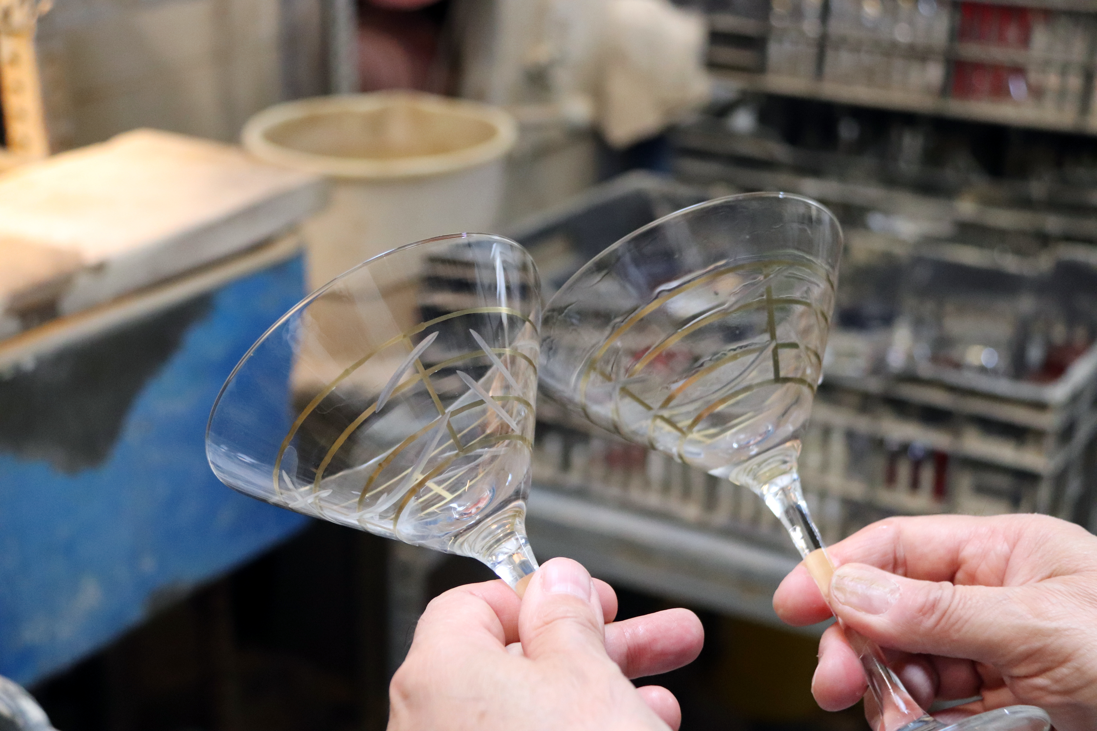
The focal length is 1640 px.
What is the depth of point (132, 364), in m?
1.432
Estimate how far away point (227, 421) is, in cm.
97.4
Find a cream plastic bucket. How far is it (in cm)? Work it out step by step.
Position in the image: (387, 169)
Endpoints: (256, 156), (503, 169)
Apparent size = √((503 - 256)² + (169 - 156)²) = 247 px
Actual size ≈ 27.0 cm
Depth = focal length × actual size / apparent size = 1640 × 27.0 / 247 = 179.3 cm
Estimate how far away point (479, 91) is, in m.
2.439
